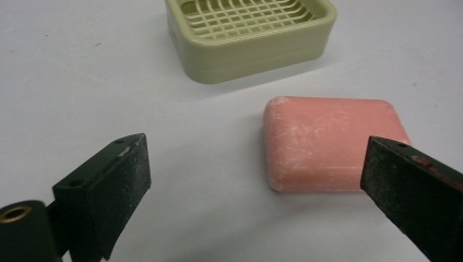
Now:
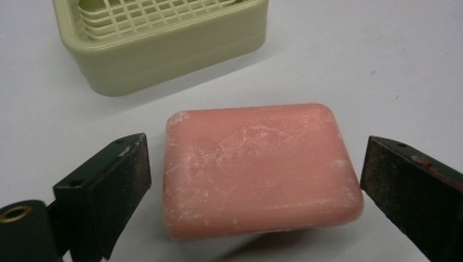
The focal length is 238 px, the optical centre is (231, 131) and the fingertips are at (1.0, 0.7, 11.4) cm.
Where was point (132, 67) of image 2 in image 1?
[229, 61]
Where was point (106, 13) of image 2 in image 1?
[200, 18]
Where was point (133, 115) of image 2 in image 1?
[225, 99]
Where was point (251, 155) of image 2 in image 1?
[339, 130]
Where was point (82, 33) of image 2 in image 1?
[191, 31]
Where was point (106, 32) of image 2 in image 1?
[203, 32]
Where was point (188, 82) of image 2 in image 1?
[265, 78]
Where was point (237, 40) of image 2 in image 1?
[306, 49]
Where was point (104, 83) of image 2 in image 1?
[204, 72]
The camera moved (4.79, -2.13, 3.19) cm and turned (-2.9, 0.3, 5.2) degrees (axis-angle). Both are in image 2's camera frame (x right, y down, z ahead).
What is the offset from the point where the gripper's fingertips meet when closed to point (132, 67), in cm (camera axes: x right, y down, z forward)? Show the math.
Match in image 1: (229, 61)
Lens distortion: small
Without the rotation = (229, 61) rotated by (2.9, -0.3, -5.2) degrees = (221, 48)
Parallax in x = 221 − 132 = 89 px
Pixels from centre = 221 − 231 = -10 px
Depth = (focal length × move right − pixels from centre × move ahead) ÷ parallax = (238 × 4.79 − (-10) × 3.19) ÷ 89 = (1140.02 − (-31.9)) ÷ 89 = 1171.92 ÷ 89 = 13.2 cm
Right of the camera = (x − centre x) × depth ÷ focal length = (132 − 231) × 13.2 ÷ 238 = -5.5 cm
Down from the camera = (y − centre y) × depth ÷ focal length = (67 − 131) × 13.2 ÷ 238 = -3.5 cm
From the fingertips = (right, down, depth) − fingertips = (-5.5, -3.5, 13.2) − (1.0, 0.7, 11.4) = (-6.5, -4.2, 1.8) cm
Would closing now pinch that exact spot? no
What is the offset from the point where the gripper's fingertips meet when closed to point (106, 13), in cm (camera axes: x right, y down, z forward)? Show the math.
Match in image 1: (200, 18)
Lens distortion: small
Without the rotation = (200, 18) rotated by (2.9, -0.3, -5.2) degrees = (187, 6)
Parallax in x = 187 − 106 = 81 px
Pixels from centre = 187 − 231 = -44 px
Depth = (focal length × move right − pixels from centre × move ahead) ÷ parallax = (238 × 4.79 − (-44) × 3.19) ÷ 81 = (1140.02 − (-140.36)) ÷ 81 = 1280.38 ÷ 81 = 15.8 cm
Right of the camera = (x − centre x) × depth ÷ focal length = (106 − 231) × 15.8 ÷ 238 = -8.3 cm
Down from the camera = (y − centre y) × depth ÷ focal length = (13 − 131) × 15.8 ÷ 238 = -7.8 cm
From the fingertips = (right, down, depth) − fingertips = (-8.3, -7.8, 15.8) − (1.0, 0.7, 11.4) = (-9.3, -8.5, 4.4) cm
Would closing now pinch that exact spot? no
